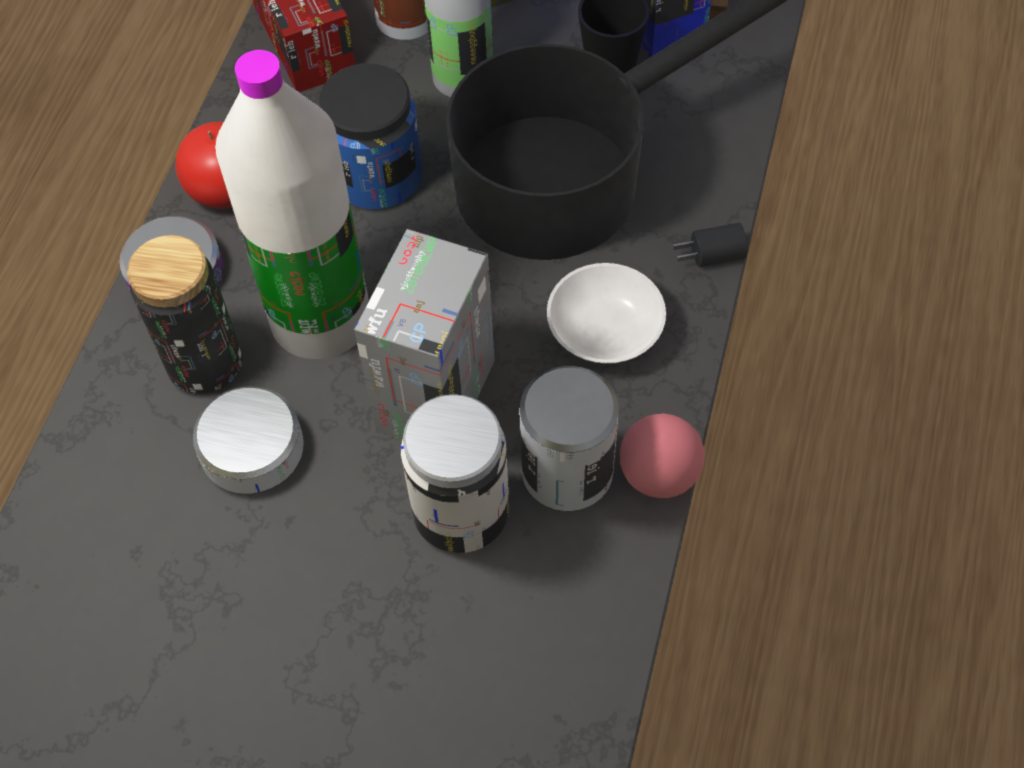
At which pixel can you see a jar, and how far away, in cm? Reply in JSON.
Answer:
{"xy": [456, 473], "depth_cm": 100.8}

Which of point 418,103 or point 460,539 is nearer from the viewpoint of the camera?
point 460,539

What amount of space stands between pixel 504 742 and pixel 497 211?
44.5 cm

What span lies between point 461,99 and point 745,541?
3.467 ft

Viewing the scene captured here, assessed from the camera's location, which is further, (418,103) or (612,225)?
(418,103)

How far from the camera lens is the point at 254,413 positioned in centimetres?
114.3

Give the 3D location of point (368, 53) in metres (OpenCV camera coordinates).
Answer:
(-0.140, -0.323, 1.384)

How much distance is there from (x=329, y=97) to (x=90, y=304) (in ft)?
4.121

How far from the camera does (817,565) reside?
2080 mm

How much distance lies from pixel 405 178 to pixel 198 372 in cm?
25.9

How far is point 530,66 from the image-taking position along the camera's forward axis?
1.276m

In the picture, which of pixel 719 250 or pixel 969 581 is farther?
pixel 969 581

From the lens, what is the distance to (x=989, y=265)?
7.682 ft

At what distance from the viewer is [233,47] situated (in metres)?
1.391

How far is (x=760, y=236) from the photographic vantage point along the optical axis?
7.811ft

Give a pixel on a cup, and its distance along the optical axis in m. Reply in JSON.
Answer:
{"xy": [614, 23], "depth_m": 1.348}

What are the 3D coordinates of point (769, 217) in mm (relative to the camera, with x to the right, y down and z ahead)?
(437, -282, 2400)

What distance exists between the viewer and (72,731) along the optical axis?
105.0 cm

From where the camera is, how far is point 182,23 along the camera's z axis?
265.6 centimetres
